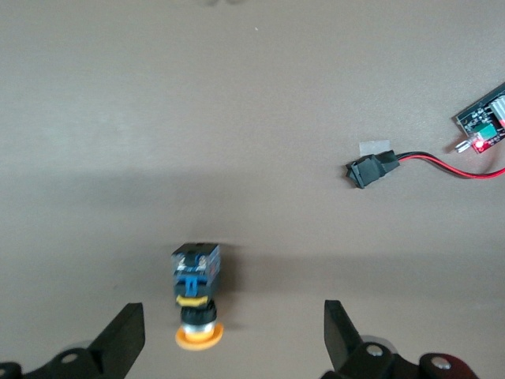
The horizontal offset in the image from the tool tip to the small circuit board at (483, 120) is 183 mm right.
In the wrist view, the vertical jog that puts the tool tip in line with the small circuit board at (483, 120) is 111 mm up.
